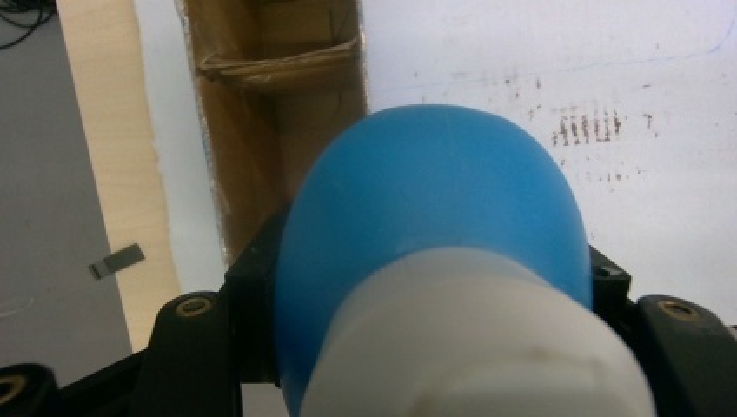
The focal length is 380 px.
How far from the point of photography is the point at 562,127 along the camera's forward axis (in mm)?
392

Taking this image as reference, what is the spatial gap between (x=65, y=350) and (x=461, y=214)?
1.44 metres

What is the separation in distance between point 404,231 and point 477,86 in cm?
34.8

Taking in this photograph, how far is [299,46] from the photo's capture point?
0.38 metres

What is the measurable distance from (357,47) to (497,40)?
221mm

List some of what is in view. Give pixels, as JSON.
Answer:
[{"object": "white cap", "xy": [473, 346]}]

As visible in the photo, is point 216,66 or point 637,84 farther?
point 637,84

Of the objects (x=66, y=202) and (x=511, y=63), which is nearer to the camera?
(x=511, y=63)

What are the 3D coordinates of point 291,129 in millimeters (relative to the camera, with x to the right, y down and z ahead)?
(-80, -81, 386)

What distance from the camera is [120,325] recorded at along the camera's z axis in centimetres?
109.9

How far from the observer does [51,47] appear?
984 millimetres

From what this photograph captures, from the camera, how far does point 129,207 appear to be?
421 millimetres

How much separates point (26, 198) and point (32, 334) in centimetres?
40.2

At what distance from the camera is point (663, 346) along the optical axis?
69 mm

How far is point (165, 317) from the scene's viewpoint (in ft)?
0.25

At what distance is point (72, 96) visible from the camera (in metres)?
1.00

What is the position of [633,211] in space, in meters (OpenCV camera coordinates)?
(0.287, 0.002, 0.407)
